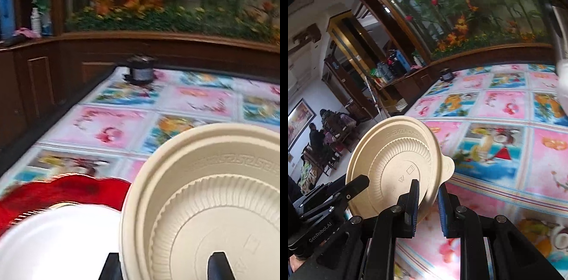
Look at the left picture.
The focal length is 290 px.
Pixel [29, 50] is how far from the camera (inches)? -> Close to 56.2 in.
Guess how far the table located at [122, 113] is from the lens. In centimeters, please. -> About 52.1 cm.
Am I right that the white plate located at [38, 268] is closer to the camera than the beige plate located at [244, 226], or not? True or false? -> False.
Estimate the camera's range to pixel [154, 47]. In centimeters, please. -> Depth: 136.7 cm.
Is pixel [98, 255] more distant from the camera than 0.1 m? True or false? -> True.
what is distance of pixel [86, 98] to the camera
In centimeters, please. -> It's roughly 58.8 cm from the lens.
